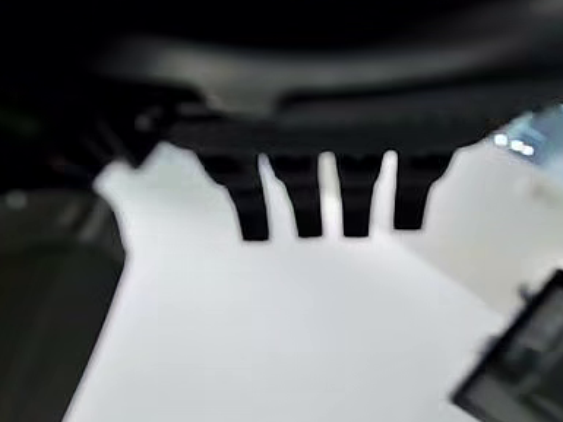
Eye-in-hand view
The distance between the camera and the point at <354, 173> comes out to 0.102m.
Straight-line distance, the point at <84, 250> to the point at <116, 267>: 0.007m.
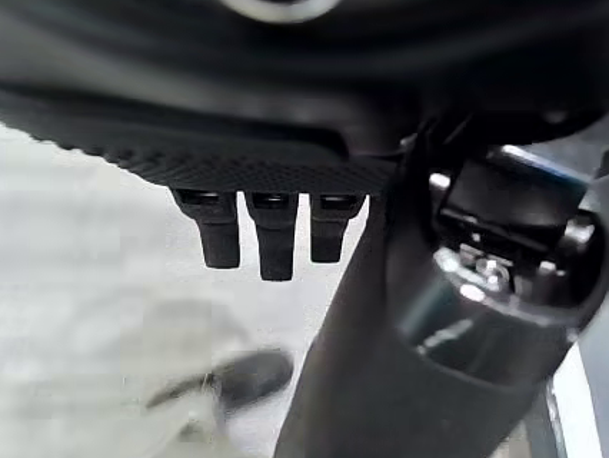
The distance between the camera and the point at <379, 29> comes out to 0.050m.
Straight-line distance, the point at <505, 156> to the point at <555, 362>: 0.036m.
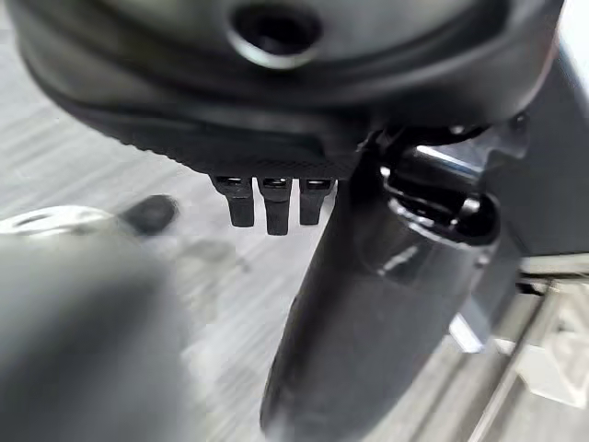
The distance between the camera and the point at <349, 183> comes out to 0.086m.
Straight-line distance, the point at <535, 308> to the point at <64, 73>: 1.146m.
